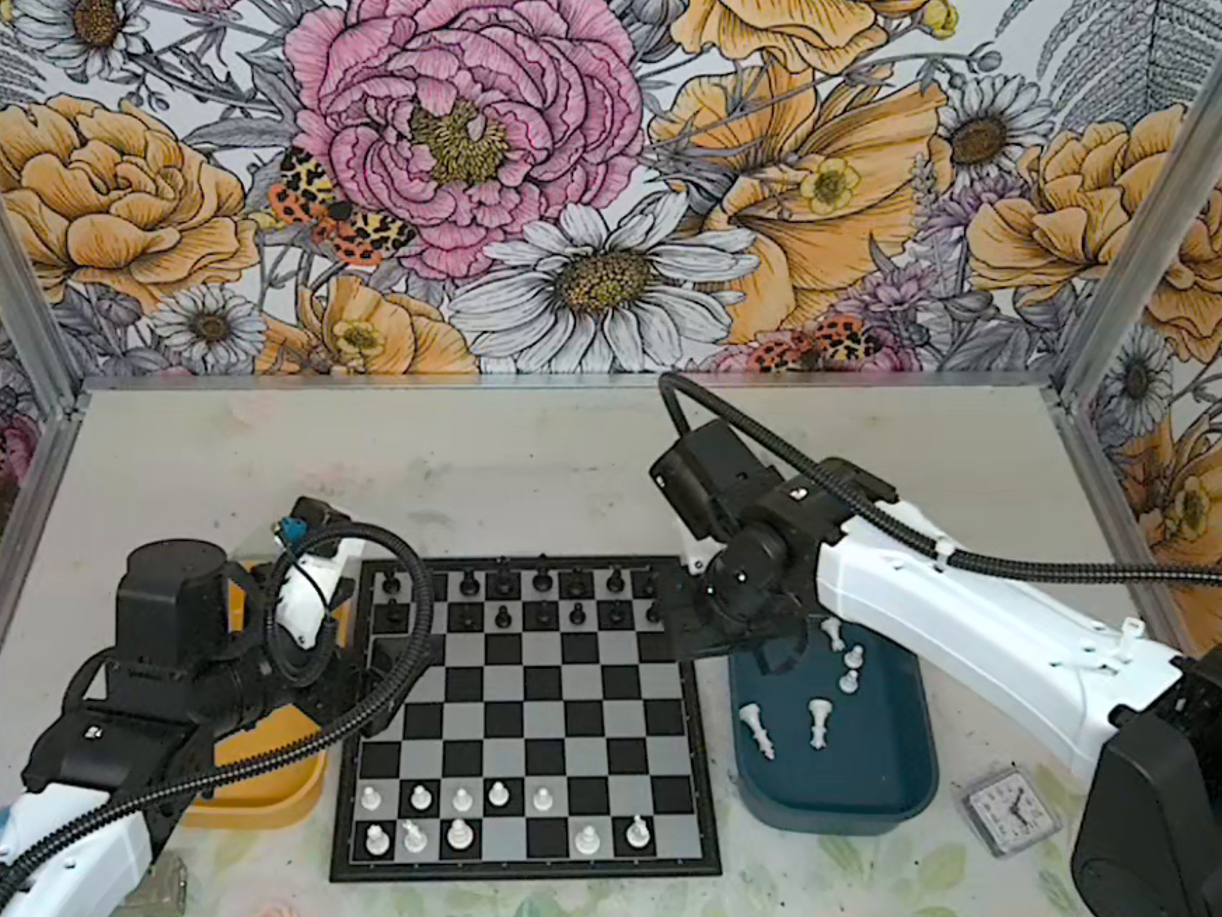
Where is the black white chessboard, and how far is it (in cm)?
(554, 729), 94.0 cm
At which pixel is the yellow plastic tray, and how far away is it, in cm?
(278, 798), 85.5 cm
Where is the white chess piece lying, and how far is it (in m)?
(749, 708), 0.953 m
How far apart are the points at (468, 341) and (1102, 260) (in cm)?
70.3
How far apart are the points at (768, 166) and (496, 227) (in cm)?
28.2
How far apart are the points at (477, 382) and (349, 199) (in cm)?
28.4
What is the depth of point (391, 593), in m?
1.028
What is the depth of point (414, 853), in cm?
86.4
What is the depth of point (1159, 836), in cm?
45.9
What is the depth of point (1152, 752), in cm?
45.8
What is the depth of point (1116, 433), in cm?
121.6
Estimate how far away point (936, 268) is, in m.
1.164
